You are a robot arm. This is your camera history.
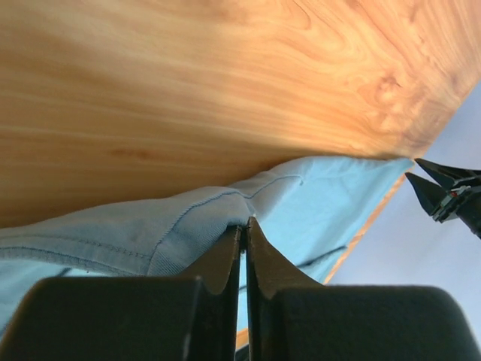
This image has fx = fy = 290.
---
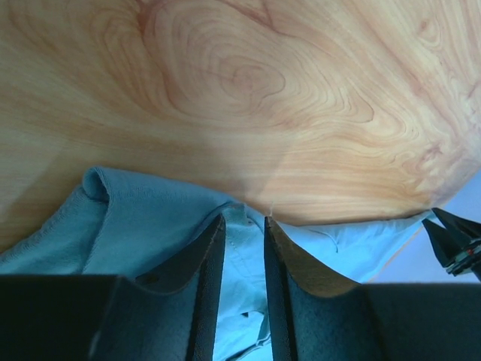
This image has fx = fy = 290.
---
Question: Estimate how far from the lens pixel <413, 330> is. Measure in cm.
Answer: 3.0

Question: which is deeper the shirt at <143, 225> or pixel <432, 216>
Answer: pixel <432, 216>

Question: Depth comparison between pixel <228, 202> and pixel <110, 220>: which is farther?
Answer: pixel <228, 202>

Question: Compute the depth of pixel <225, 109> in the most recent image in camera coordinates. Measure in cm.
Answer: 11.1

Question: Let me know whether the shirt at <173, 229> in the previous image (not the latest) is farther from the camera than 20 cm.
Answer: No

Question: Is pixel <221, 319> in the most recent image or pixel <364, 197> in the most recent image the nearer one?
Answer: pixel <221, 319> in the most recent image

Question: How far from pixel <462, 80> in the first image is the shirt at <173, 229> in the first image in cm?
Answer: 56.4

